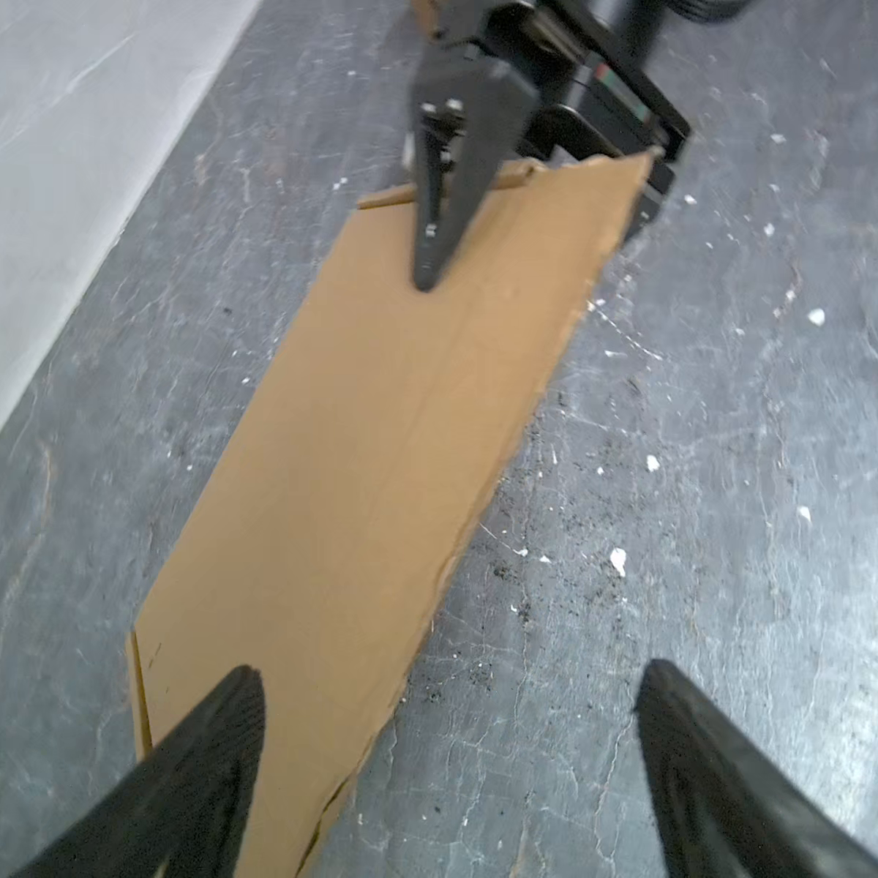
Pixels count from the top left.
1. Would the gripper still be short of the cardboard located at (326, 535) after advancing 7 centimeters in the direction it points?
Yes
2. I need to center on the cardboard located at (326, 535). Shift left or right?
left
